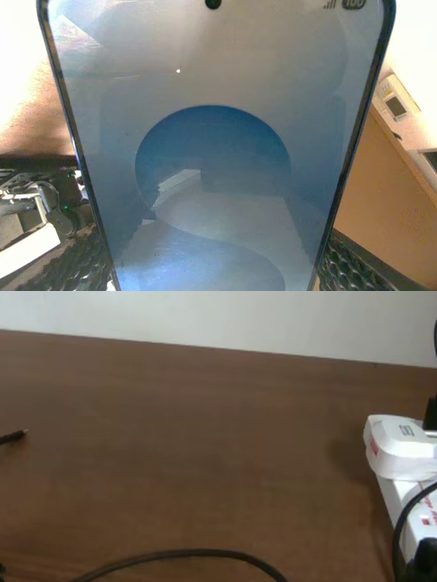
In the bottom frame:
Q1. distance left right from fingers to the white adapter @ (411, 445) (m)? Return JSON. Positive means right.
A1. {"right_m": 0.161}

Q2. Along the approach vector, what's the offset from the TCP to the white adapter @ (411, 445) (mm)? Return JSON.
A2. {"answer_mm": 225}

